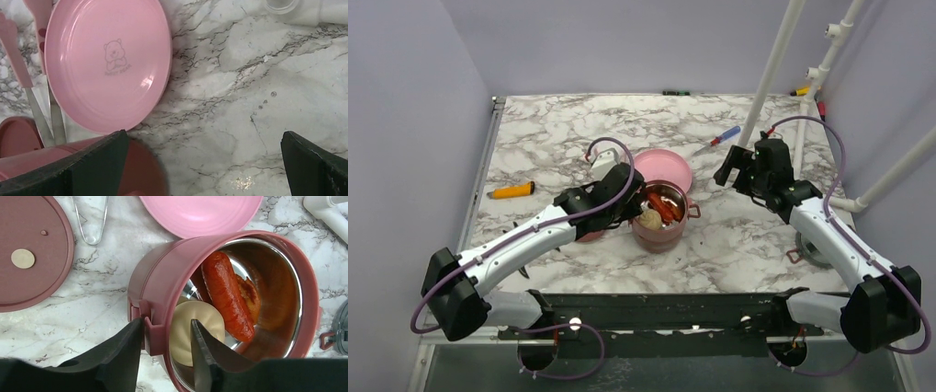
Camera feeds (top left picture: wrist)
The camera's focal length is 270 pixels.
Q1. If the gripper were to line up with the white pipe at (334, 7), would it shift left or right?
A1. Should be right.

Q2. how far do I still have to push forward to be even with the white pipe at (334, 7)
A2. 0.123 m.

